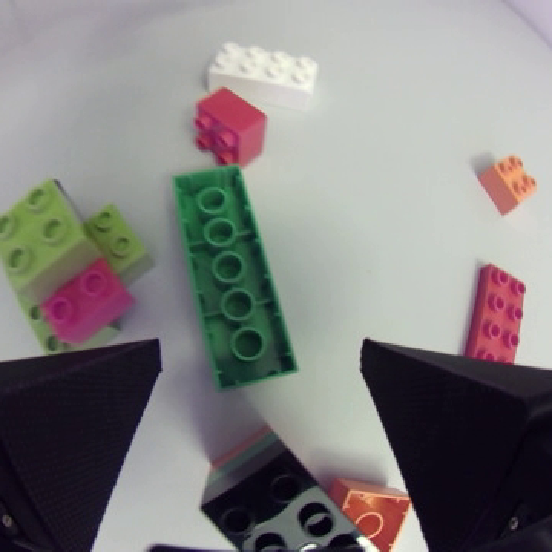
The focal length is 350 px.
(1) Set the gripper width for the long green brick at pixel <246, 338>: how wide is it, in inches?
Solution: Something like 1.3 in.
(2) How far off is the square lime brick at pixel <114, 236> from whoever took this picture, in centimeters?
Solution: Estimated at 14.2 cm.
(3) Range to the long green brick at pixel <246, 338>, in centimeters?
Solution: The long green brick at pixel <246, 338> sits about 13.4 cm away.
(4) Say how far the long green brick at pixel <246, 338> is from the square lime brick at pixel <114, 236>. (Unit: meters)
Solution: It comes to 0.071 m.
